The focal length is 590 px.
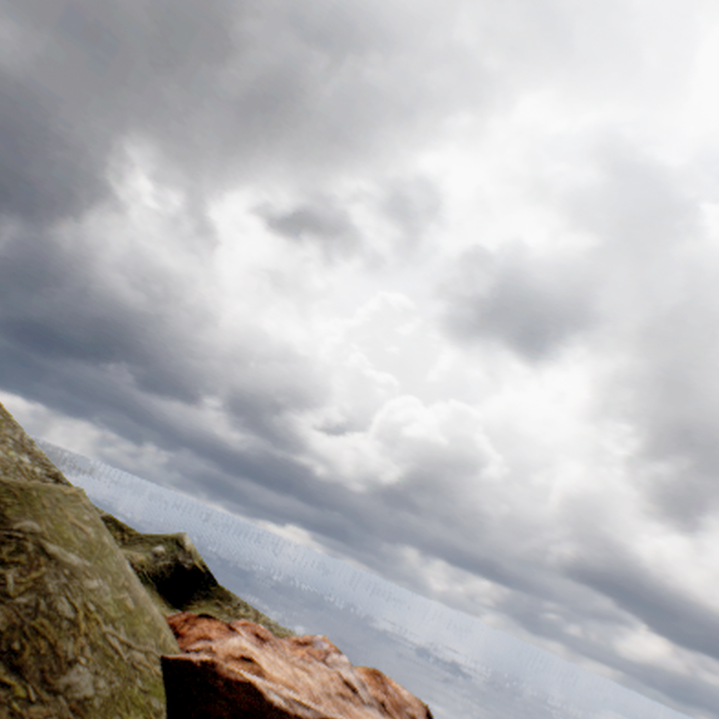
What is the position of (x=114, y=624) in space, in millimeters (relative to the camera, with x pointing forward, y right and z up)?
(24022, -10673, -11433)

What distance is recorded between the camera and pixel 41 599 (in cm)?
2138

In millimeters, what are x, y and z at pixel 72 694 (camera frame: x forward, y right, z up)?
(19899, -10420, -12054)

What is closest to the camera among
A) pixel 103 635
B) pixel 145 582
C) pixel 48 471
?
pixel 103 635

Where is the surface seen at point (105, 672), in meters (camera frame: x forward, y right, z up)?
(21.76, -10.03, -12.22)

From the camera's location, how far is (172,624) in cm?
3118

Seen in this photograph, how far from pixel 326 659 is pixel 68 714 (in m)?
20.0

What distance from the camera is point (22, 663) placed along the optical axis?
19.3 metres

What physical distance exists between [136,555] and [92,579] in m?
19.7

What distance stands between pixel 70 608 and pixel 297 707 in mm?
10813

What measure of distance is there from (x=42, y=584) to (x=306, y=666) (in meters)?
17.8

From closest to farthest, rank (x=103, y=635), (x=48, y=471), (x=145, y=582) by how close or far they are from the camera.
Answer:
(x=103, y=635) → (x=145, y=582) → (x=48, y=471)

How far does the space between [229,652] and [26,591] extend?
10.7m

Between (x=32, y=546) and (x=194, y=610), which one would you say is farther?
(x=194, y=610)

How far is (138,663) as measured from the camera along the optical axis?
78.4ft

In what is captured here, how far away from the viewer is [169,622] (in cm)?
3151

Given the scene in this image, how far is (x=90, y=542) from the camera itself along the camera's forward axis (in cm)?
2675

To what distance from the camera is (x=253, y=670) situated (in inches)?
1080

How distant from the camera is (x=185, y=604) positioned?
139 feet

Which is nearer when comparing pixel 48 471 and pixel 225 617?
pixel 225 617

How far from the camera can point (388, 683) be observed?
138 ft

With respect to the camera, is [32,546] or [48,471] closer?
[32,546]

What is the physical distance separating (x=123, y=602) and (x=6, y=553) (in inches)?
233
